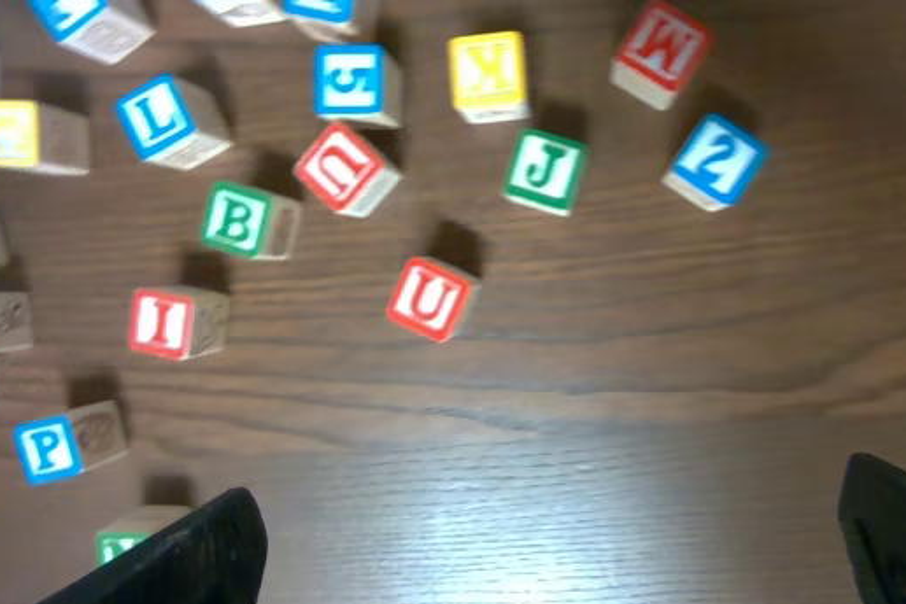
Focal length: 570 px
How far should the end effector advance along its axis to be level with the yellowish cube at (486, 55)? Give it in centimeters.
19.6 centimeters.

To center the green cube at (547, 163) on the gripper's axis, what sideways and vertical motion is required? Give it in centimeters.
0.5 centimeters right, 2.8 centimeters up.

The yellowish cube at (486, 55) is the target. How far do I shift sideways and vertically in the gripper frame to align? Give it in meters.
0.021 meters left, 0.071 meters up.

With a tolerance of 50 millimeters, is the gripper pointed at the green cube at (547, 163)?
Yes.

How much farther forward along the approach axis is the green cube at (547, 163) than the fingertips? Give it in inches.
7.0 inches.

